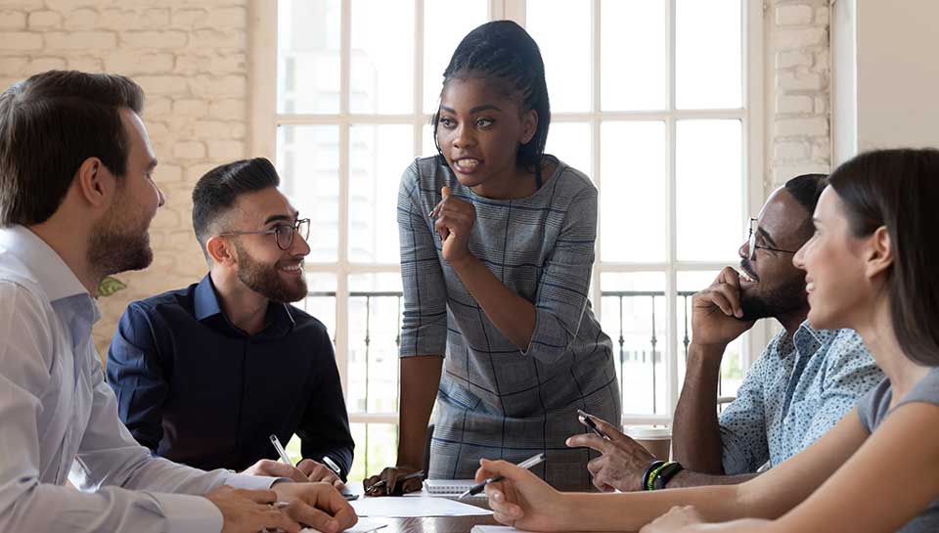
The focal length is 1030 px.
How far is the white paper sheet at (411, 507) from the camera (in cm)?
163.5
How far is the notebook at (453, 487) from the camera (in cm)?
188.9
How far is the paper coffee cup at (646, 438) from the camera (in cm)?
205.1
